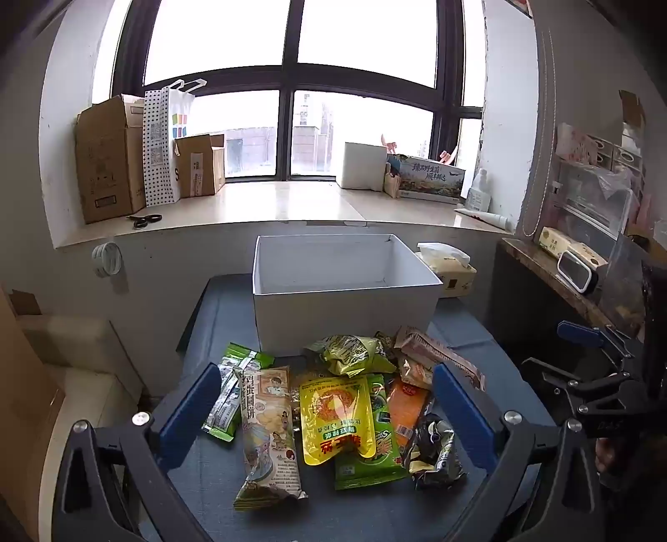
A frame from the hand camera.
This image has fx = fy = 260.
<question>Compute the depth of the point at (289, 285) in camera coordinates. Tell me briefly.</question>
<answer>About 54.7 cm from the camera.</answer>
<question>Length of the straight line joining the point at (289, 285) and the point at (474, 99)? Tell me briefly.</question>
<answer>It's about 113.3 cm.</answer>
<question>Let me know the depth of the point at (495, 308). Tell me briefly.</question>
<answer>Estimated at 85.4 cm.</answer>
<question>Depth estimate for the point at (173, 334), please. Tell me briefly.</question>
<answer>The point at (173, 334) sits about 64.8 cm away.</answer>
